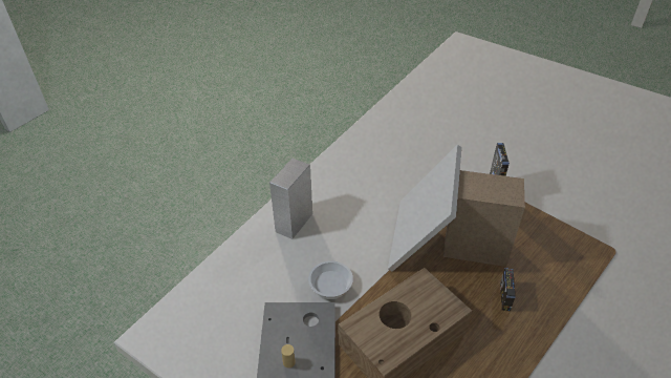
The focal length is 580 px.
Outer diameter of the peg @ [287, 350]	1.8 centimetres
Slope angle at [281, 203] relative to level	90 degrees
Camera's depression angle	44 degrees
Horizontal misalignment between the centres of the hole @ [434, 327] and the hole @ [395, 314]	5.8 centimetres
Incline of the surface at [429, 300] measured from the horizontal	0 degrees
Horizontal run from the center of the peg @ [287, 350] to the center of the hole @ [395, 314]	16.2 centimetres
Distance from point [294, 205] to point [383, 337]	28.0 centimetres
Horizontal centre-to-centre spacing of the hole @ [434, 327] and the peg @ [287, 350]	21.0 centimetres
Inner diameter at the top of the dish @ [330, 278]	6.5 centimetres
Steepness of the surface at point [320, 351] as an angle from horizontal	0 degrees
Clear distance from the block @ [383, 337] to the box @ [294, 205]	21.6 centimetres
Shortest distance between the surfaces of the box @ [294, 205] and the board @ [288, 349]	14.1 centimetres
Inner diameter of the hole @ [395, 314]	4.7 centimetres
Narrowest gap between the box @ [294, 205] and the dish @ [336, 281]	8.5 centimetres
